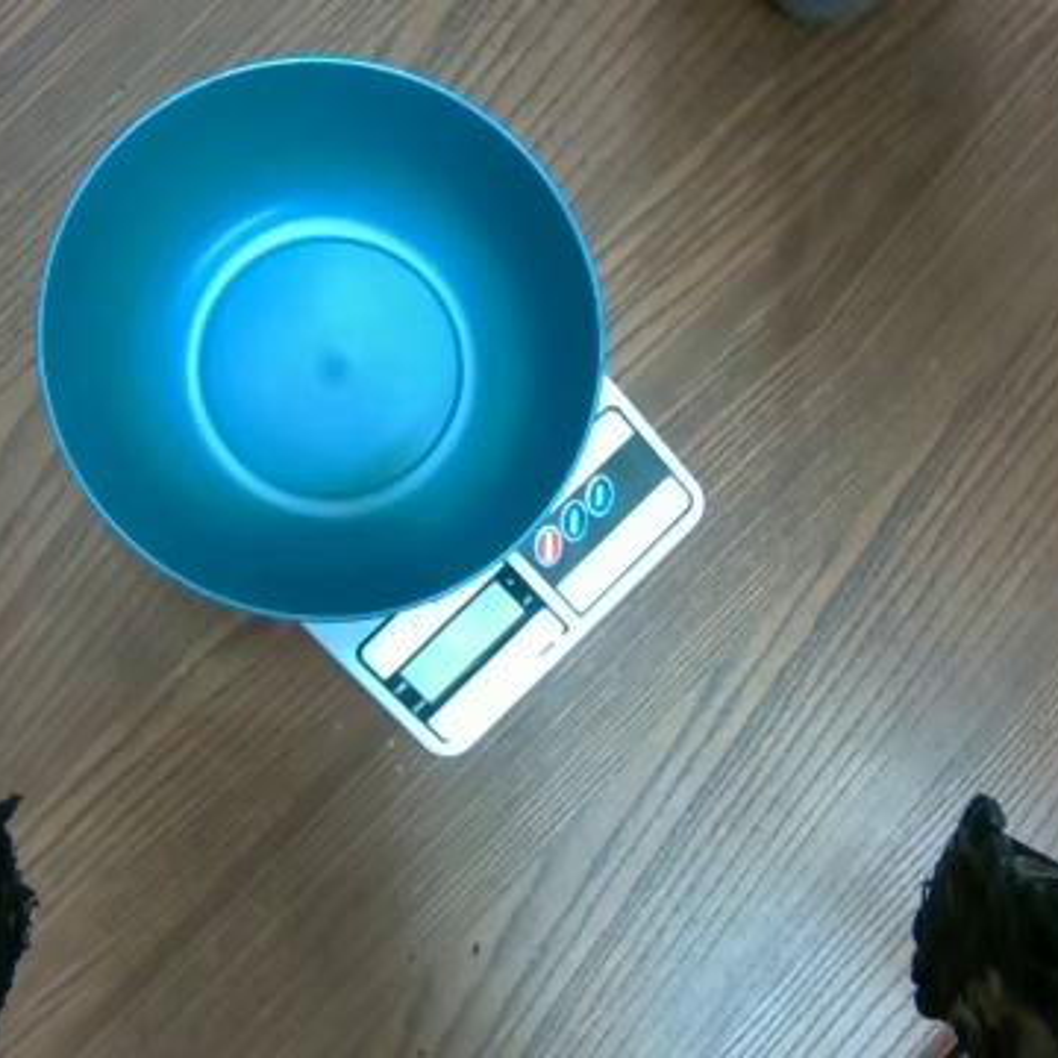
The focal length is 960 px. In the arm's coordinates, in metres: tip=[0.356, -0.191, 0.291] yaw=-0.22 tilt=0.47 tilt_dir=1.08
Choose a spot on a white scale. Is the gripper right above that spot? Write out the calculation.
White scale: at (445, 659)
Where the gripper would land: (388, 615)
Offset right in the image: about 0.022 m
Offset up in the image: about -0.018 m
Image right, in the arm's axes = (cos(yaw), sin(yaw)) = (cos(-0.22), sin(-0.22)) = (0.976, -0.218)
Image up, in the arm's axes = (-sin(yaw), cos(yaw)) = (0.218, 0.976)
Move = offset right * image right + offset up * image up = 0.022 * (0.976, -0.218) + (-0.018) * (0.218, 0.976) = (0.018, -0.022) m
Target = tip + move = (0.356, -0.191) + (0.018, -0.022) = (0.374, -0.213) m
Length of the move = sqrt(0.018^2 + (-0.022)^2) = 0.028 m
Lined up (within 0.02 m)? 0.028 >= 0.02, so no
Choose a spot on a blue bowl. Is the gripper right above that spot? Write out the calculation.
Blue bowl: at (321, 312)
Where the gripper would land: (388, 615)
Offset right in the image: about -0.026 m
Offset up in the image: about 0.111 m
Image right, in the arm's axes = (cos(yaw), sin(yaw)) = (cos(-0.22), sin(-0.22)) = (0.976, -0.218)
Image up, in the arm's axes = (-sin(yaw), cos(yaw)) = (0.218, 0.976)
Move = offset right * image right + offset up * image up = -0.026 * (0.976, -0.218) + 0.111 * (0.218, 0.976) = (-0.001, 0.114) m
Target = tip + move = (0.356, -0.191) + (-0.001, 0.114) = (0.355, -0.077) m
Length of the move = sqrt((-0.001)^2 + 0.114^2) = 0.114 m
Lined up (within 0.02 m)? 0.114 >= 0.02, so no
